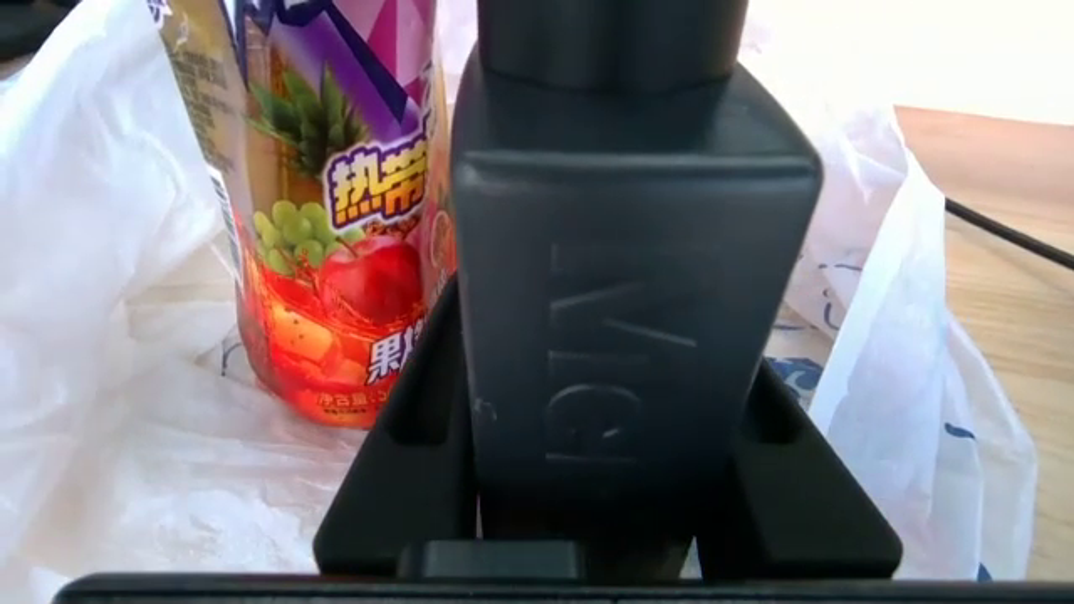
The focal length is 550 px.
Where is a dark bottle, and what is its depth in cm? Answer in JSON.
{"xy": [635, 165], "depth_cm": 5.1}
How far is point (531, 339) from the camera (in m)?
0.061
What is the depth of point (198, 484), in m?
0.123
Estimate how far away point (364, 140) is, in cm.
10.3
